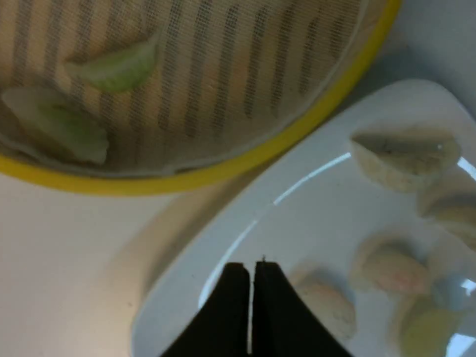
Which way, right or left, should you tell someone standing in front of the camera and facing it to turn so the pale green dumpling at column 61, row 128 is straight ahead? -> right
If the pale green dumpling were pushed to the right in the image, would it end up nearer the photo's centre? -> yes
